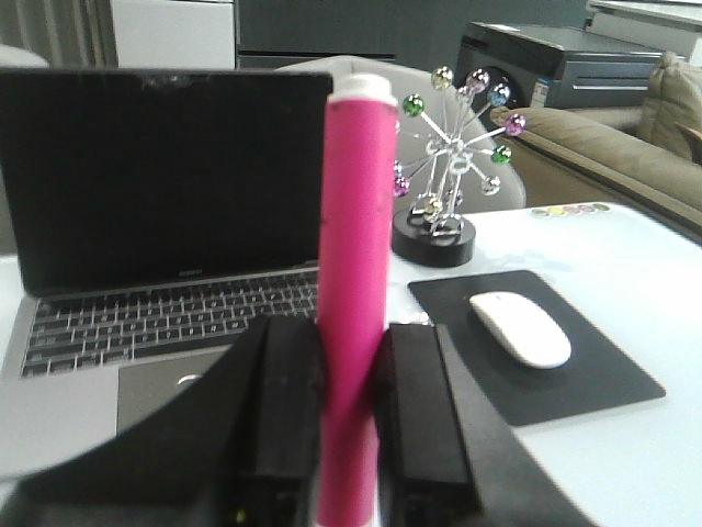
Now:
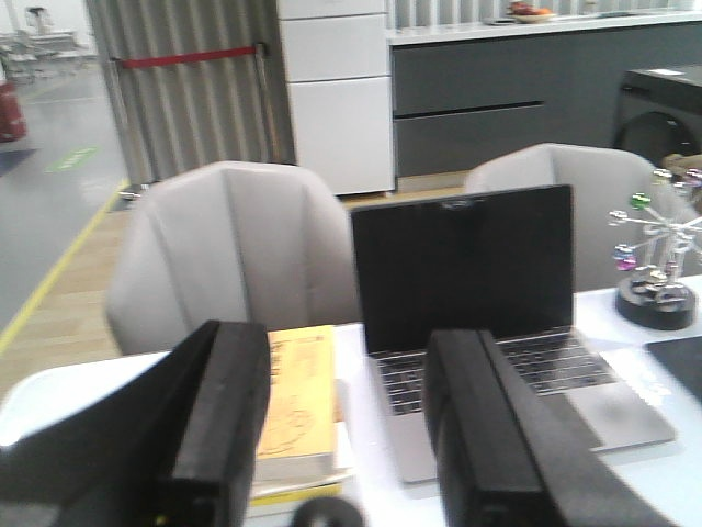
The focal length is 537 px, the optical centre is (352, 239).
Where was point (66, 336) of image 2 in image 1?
out of view
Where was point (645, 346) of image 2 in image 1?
[410, 285]
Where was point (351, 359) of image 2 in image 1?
[6, 299]
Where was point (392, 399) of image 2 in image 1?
[29, 356]
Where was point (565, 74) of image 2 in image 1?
[419, 29]
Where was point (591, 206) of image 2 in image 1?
hidden
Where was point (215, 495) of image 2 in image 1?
on the gripper
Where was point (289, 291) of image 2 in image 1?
out of view
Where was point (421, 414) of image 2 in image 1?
[68, 377]
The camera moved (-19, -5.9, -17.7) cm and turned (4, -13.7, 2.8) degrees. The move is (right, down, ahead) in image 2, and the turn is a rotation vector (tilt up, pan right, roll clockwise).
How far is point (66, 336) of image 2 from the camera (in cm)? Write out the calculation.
Same point in image 1: out of view, so can't triangulate
Depth by eye ≈ 224.2 cm
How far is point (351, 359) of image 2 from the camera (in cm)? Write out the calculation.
Same point in image 1: (6, 299)
Lens distortion: small
Corrected for the turn = (6, 299) rotated by (-4, 13.7, -2.8) degrees = (167, 341)
Disparity in x = 167 − 351 = -184 px
Pixels from centre = 167 − 352 = -185 px
Depth = (focal length × move right − pixels from centre × move ahead) ÷ disparity = (537 × (-19) − (-185) × (-17.7)) ÷ (-184) = (-10203 − 3274.5) ÷ (-184) = -13477.5 ÷ (-184) = 73.2 cm
